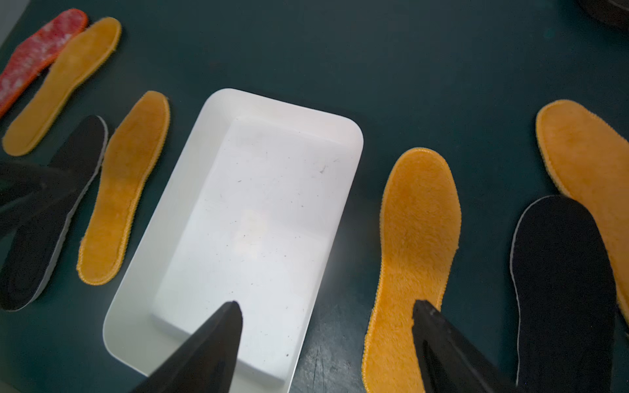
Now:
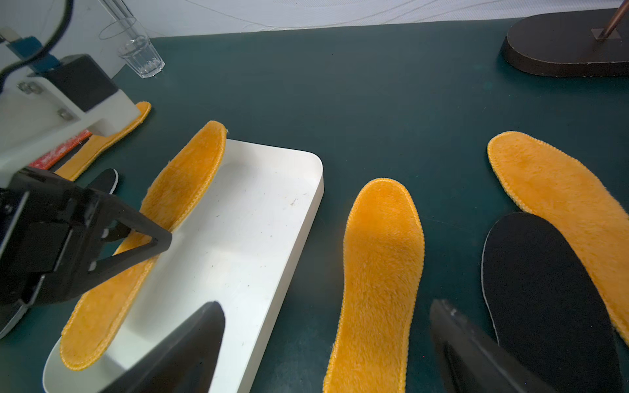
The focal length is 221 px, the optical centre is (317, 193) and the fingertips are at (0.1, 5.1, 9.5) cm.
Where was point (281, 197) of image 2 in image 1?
[308, 163]
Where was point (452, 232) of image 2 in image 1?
[488, 210]
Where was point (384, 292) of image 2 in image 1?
[421, 267]
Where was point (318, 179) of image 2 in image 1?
[355, 149]
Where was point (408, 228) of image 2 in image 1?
[447, 206]
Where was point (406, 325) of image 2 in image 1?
[439, 296]
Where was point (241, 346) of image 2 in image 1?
[286, 309]
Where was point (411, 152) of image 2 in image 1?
[452, 115]
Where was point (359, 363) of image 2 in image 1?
[397, 326]
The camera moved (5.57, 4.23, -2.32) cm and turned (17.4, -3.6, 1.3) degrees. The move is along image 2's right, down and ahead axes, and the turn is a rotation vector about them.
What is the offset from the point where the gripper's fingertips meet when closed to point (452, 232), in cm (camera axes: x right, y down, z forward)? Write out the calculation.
Same point in image 1: (488, 210)
Lens distortion: small
Corrected for the turn = (488, 210) rotated by (-17.4, 3.6, -1.3) degrees = (527, 280)
Shift in x = 527 - 452 = 75 px
Pixels from centre = 527 - 317 = 210 px
Depth = (focal length × move right - pixels from centre × move ahead) / shift = (221 × 5.57 - 210 × (-2.32)) / 75 = (1230.97 - (-487.2)) / 75 = 1718.17 / 75 = 22.9 cm
Right of the camera ≈ 14.0 cm
Down from the camera ≈ 3.8 cm
From the fingertips = (right, down, depth) - fingertips = (14.0, 3.8, 22.9) - (0.1, 5.1, 9.5) = (13.9, -1.3, 13.4) cm
Between the fingers? no
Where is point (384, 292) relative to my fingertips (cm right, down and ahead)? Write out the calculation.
Same point in image 1: (421, 267)
Lens distortion: small
Corrected for the turn = (421, 267) rotated by (-17.4, 3.6, -1.3) degrees = (461, 355)
Shift in x = 461 - 384 = 77 px
Pixels from centre = 461 - 317 = 144 px
Depth = (focal length × move right - pixels from centre × move ahead) / shift = (221 × 5.57 - 144 × (-2.32)) / 77 = (1230.97 - (-334.08)) / 77 = 1565.05 / 77 = 20.3 cm
Right of the camera ≈ 6.1 cm
Down from the camera ≈ 8.5 cm
From the fingertips = (right, down, depth) - fingertips = (6.1, 8.5, 20.3) - (0.1, 5.1, 9.5) = (6.0, 3.4, 10.8) cm
Between the fingers? no
